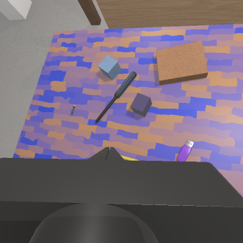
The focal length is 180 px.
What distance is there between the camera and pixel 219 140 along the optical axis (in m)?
0.36

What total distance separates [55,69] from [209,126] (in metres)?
0.43

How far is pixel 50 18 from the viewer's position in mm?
1978

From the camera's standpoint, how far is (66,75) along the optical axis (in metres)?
0.50

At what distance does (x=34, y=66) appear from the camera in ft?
6.05

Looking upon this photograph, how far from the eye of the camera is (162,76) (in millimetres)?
400

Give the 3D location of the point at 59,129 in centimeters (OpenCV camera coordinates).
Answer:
(-16.0, 2.1, 46.0)

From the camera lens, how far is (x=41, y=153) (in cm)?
45.6

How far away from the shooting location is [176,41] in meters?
0.44

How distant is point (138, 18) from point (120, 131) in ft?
2.18

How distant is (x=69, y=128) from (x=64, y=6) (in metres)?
2.04

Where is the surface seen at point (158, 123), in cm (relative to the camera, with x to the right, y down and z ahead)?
(8.0, 0.4, 39.7)

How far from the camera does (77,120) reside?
1.487 ft

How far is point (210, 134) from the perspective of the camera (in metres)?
0.36

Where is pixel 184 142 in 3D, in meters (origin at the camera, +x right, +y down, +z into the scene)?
(0.127, 0.043, 0.372)
